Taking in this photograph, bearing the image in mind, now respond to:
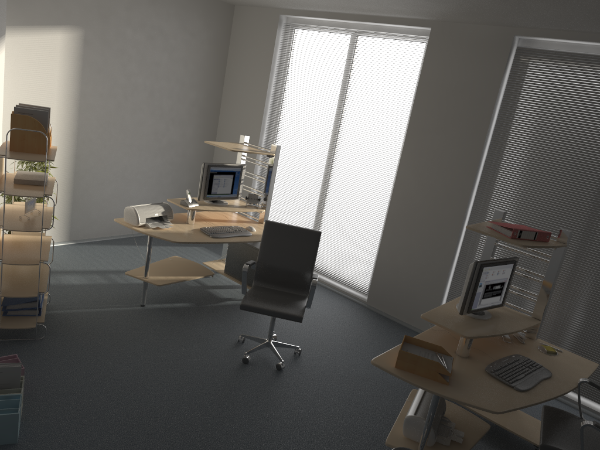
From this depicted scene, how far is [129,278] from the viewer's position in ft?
17.3

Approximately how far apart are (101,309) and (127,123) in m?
2.40

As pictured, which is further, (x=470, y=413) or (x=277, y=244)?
(x=277, y=244)

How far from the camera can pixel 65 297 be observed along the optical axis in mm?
4634

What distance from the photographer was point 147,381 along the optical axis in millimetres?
3660

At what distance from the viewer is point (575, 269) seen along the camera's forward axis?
4.41m

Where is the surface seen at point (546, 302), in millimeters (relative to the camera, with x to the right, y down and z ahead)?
(1753, 548, 3698)

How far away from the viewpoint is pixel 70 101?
17.7ft

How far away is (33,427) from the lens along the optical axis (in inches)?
119

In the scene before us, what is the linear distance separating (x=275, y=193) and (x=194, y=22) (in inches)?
89.0

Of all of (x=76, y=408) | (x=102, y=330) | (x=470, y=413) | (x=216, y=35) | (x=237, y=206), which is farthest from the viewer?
(x=216, y=35)

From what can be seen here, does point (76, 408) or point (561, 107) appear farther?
point (561, 107)

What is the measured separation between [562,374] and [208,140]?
16.7 feet

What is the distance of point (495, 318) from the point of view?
11.8 feet

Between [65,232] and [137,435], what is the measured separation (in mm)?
3367

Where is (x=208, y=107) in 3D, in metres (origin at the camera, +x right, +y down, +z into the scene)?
(-1.19, -1.54, 6.79)

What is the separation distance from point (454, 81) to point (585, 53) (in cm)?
108

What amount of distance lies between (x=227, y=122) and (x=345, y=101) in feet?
6.13

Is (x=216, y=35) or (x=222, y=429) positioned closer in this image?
(x=222, y=429)

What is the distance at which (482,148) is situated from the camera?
187 inches

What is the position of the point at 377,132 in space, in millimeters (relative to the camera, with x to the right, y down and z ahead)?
(844, -1010, 5650)

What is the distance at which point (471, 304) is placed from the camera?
3425 mm

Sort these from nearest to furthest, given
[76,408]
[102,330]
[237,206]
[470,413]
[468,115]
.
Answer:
[76,408] → [470,413] → [102,330] → [468,115] → [237,206]
